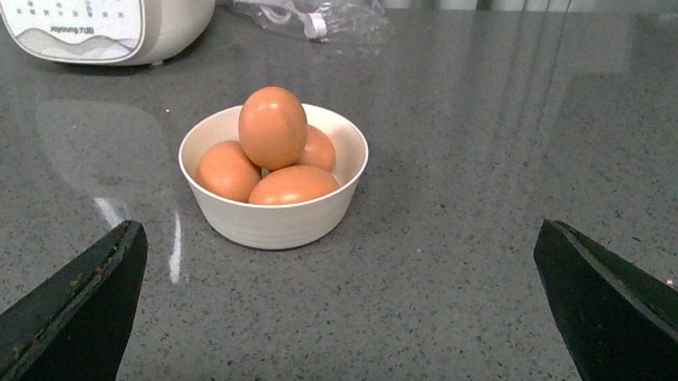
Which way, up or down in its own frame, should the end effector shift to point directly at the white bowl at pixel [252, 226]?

down

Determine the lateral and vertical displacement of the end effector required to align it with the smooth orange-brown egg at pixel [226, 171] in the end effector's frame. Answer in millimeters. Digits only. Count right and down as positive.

-50, 103

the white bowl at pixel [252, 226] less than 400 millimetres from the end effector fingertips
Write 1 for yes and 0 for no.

1

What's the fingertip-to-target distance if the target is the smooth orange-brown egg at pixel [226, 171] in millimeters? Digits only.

203

